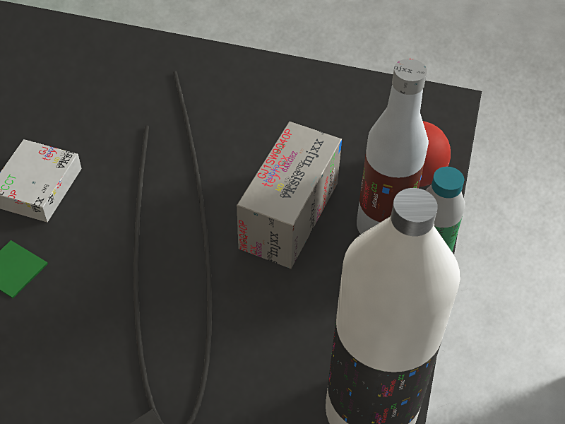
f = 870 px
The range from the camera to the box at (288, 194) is 89.9 centimetres.
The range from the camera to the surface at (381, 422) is 76.0 centimetres.
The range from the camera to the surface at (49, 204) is 96.1 centimetres.
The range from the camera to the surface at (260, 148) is 104.3 centimetres.
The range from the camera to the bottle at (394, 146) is 84.0 centimetres.
